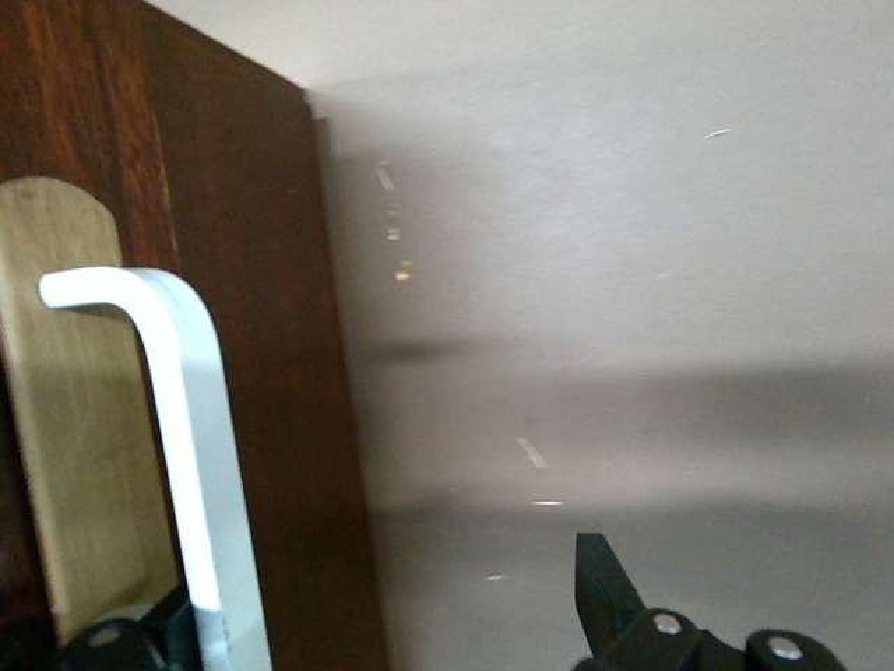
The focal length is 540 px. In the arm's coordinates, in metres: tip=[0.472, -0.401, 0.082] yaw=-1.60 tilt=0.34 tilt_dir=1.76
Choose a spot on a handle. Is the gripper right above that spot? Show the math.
Handle: pixel (196, 448)
Going straight down, the gripper lands at: (493, 445)
Error right in the picture ≈ -0.027 m
Error up in the picture ≈ 0.047 m
Picture right, in the arm's axes = (cos(yaw), sin(yaw)) = (cos(-1.60), sin(-1.60)) = (-0.029, -1.000)
Picture up, in the arm's axes = (-sin(yaw), cos(yaw)) = (1.000, -0.029)
Move = error right × picture right + error up × picture up = -0.027 × (-0.029, -1.000) + 0.047 × (1.000, -0.029) = (0.048, 0.026) m
Goal = tip + move = (0.472, -0.401) + (0.048, 0.026) = (0.520, -0.375) m
Length of the move = √(0.048² + 0.026²) = 0.055 m
Lined up (within 0.02 m)? 0.055 ≥ 0.02, so no
